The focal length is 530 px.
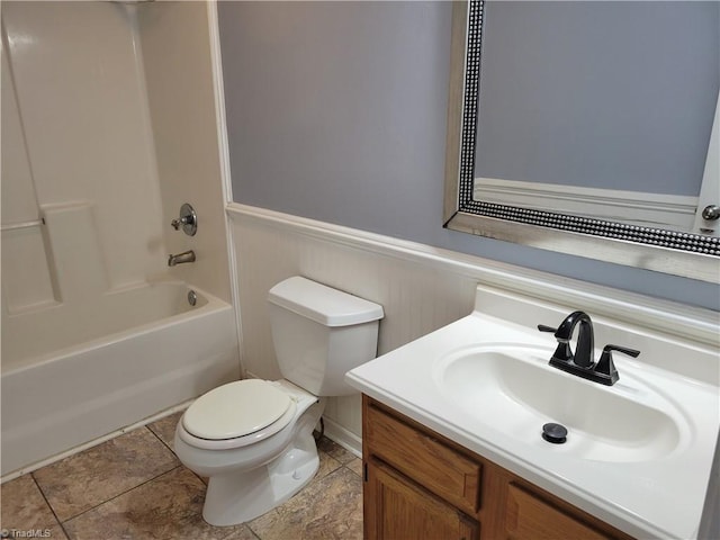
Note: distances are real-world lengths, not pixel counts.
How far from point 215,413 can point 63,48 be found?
76.3 inches

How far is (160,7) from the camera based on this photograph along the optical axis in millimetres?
2439

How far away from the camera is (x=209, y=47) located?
7.19 ft

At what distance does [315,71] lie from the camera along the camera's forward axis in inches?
72.2

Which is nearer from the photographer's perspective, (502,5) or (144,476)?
(502,5)

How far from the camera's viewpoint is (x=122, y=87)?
106 inches

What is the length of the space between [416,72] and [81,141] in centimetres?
192

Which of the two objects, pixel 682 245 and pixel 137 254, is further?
pixel 137 254

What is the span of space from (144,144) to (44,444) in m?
1.56

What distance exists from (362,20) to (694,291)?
1.20m

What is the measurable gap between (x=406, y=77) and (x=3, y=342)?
90.6 inches

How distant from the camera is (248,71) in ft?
6.85

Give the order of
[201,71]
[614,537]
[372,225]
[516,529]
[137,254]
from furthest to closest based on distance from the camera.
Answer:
[137,254] > [201,71] > [372,225] > [516,529] > [614,537]

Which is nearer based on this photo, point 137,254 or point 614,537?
point 614,537

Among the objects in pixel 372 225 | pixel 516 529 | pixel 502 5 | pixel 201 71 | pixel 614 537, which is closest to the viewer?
pixel 614 537

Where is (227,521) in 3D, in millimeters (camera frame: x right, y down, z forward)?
(-457, 869, 1829)

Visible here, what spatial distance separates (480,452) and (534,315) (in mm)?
519

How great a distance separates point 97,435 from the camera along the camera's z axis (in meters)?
2.26

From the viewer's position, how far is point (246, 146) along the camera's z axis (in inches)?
87.0

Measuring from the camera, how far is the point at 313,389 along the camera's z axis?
194 cm

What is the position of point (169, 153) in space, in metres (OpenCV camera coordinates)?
(-0.98, -0.60, 2.73)

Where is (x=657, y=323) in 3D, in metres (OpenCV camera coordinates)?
(0.67, 0.12, 1.19)

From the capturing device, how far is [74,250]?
2.69 metres
